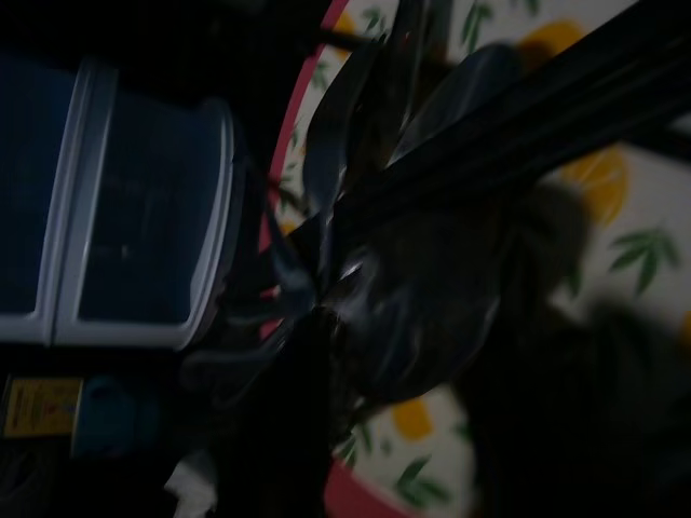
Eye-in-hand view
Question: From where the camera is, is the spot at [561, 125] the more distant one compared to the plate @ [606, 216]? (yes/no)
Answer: No

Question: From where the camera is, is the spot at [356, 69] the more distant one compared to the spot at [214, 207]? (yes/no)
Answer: No

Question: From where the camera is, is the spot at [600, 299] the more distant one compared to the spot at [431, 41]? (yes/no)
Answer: No

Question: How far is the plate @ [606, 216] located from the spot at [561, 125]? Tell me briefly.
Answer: The vector from the plate @ [606, 216] to the spot at [561, 125] has a length of 4.6 cm.

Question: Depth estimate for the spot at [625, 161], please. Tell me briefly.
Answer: In this image, the depth of the spot at [625, 161] is roughly 9.6 cm.

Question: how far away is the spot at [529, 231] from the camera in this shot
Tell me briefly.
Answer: Looking through the camera, the spot at [529, 231] is about 11.0 cm away.

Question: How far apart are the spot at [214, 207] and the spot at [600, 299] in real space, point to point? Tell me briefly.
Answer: The real-world distance between the spot at [214, 207] and the spot at [600, 299] is approximately 28.8 cm.

